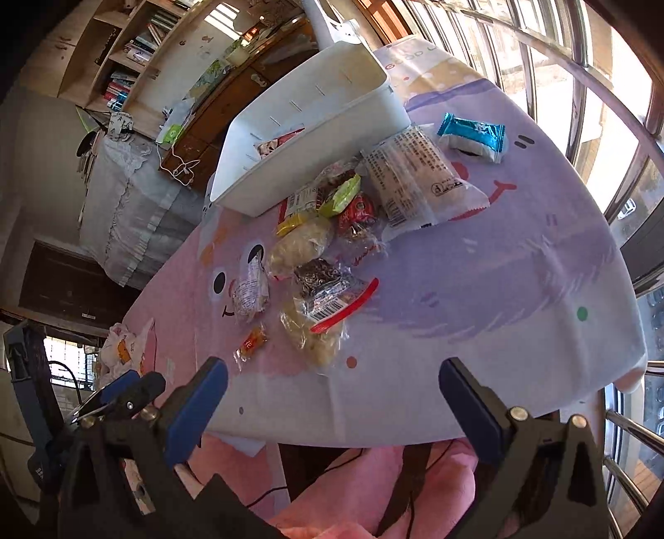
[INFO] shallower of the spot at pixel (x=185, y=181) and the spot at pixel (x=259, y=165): spot at pixel (x=259, y=165)
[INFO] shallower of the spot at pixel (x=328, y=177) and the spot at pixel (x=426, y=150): spot at pixel (x=426, y=150)
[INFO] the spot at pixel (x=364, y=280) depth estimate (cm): 27.1
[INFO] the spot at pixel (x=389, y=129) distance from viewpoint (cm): 26.4
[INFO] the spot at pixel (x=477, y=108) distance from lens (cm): 22.5
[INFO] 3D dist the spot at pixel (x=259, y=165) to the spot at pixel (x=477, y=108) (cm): 29.8
